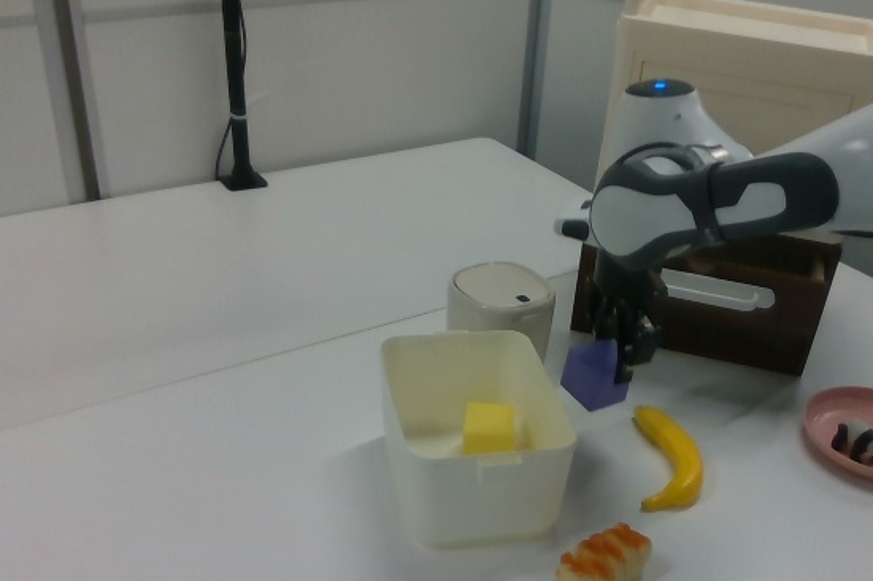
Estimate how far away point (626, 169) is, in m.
0.880
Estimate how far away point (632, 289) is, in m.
1.064
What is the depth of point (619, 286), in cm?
106.4
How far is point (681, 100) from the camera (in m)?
0.934
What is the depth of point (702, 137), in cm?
92.5
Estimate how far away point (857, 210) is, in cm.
74.4
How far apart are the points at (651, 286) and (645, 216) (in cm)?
21.9
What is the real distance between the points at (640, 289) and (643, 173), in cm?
22.0
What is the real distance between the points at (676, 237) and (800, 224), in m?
0.119
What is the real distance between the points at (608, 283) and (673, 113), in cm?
20.9
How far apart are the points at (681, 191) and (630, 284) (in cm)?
24.0
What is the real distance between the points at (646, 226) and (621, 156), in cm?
14.3
